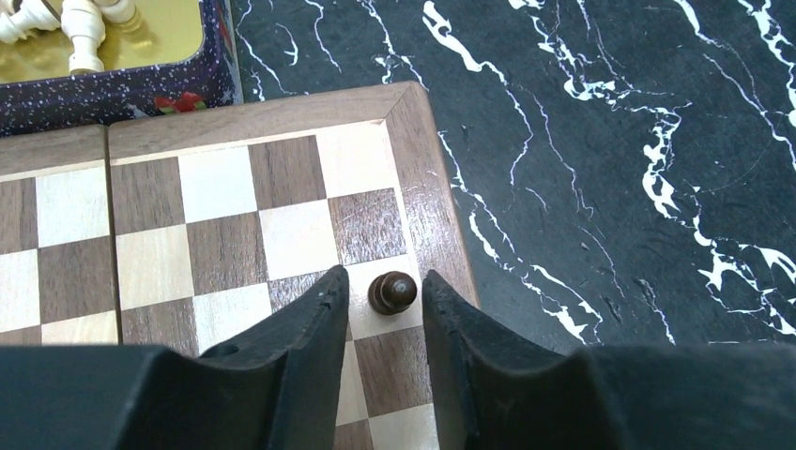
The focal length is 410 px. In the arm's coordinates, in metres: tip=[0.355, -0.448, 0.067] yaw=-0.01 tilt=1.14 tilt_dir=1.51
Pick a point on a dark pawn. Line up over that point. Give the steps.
Dark pawn: pixel (393, 288)
Spot straight below the gripper: (382, 280)
Gap right in the image ≈ 0.004 m
Gap up in the image ≈ -0.003 m
Image right, in the arm's axes = (cos(yaw), sin(yaw)) = (cos(-0.01), sin(-0.01)) = (1.000, -0.010)
Image up, in the arm's axes = (-sin(yaw), cos(yaw)) = (0.010, 1.000)
Move = gap right × image right + gap up × image up = 0.004 × (1.000, -0.010) + (-0.003) × (0.010, 1.000) = (0.004, -0.003) m
Target = tip + move = (0.355, -0.448) + (0.004, -0.003) = (0.359, -0.451) m
Length of the move = √(0.004² + (-0.003)²) = 0.005 m
Already lined up (within 0.02 m)? 0.005 < 0.02, so yes
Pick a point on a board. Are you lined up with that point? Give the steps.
Board: pixel (274, 189)
Spot straight below the gripper: (382, 280)
Gap right in the image ≈ -0.045 m
Gap up in the image ≈ 0.041 m
Image right, in the arm's axes = (cos(yaw), sin(yaw)) = (cos(-0.01), sin(-0.01)) = (1.000, -0.010)
Image up, in the arm's axes = (-sin(yaw), cos(yaw)) = (0.010, 1.000)
Move = gap right × image right + gap up × image up = -0.045 × (1.000, -0.010) + 0.041 × (0.010, 1.000) = (-0.045, 0.041) m
Target = tip + move = (0.355, -0.448) + (-0.045, 0.041) = (0.310, -0.407) m
Length of the move = √((-0.045)² + 0.041²) = 0.061 m
Lined up (within 0.02 m)? 0.061 ≥ 0.02, so no
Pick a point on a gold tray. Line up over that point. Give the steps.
Gold tray: pixel (159, 39)
Spot straight below the gripper: (382, 280)
Gap right in the image ≈ -0.116 m
Gap up in the image ≈ 0.130 m
Image right, in the arm's axes = (cos(yaw), sin(yaw)) = (cos(-0.01), sin(-0.01)) = (1.000, -0.010)
Image up, in the arm's axes = (-sin(yaw), cos(yaw)) = (0.010, 1.000)
Move = gap right × image right + gap up × image up = -0.116 × (1.000, -0.010) + 0.130 × (0.010, 1.000) = (-0.115, 0.131) m
Target = tip + move = (0.355, -0.448) + (-0.115, 0.131) = (0.240, -0.317) m
Length of the move = √((-0.115)² + 0.131²) = 0.174 m
Already lined up (within 0.02 m)? 0.174 ≥ 0.02, so no
